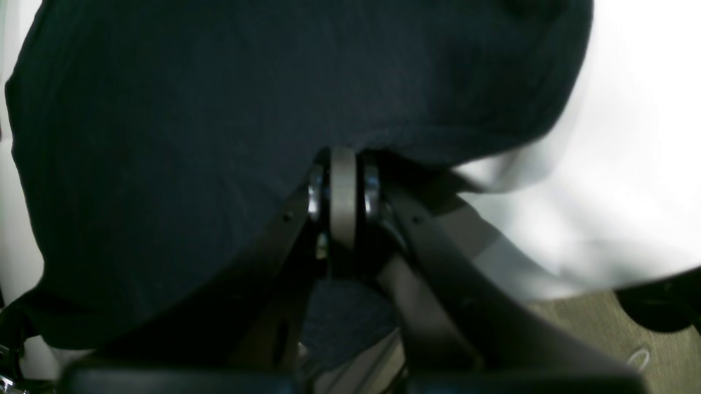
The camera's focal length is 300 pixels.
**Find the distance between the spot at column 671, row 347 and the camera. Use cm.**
68.5

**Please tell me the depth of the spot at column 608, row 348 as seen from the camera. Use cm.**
74.2

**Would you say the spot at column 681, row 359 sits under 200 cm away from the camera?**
yes

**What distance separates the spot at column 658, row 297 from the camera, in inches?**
26.3

